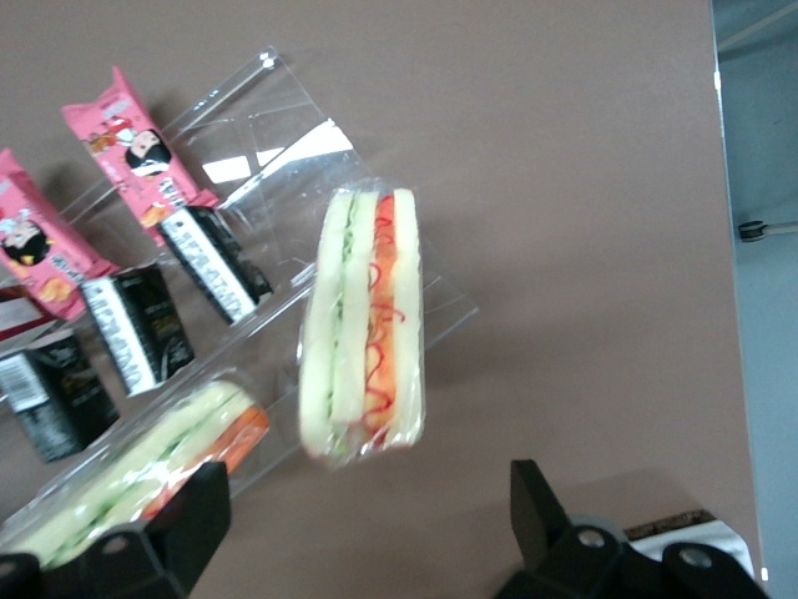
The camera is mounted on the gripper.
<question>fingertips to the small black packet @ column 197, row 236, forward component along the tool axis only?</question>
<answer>Looking down the gripper's axis, the fingertips are behind the small black packet @ column 197, row 236 by 14 cm.</answer>
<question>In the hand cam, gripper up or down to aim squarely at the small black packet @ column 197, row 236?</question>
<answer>For pointing at the small black packet @ column 197, row 236, the required shift in the wrist image is up.</answer>
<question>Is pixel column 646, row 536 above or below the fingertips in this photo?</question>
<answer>In the photo, pixel column 646, row 536 is below the fingertips.</answer>
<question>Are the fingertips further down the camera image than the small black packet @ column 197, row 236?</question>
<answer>Yes.</answer>
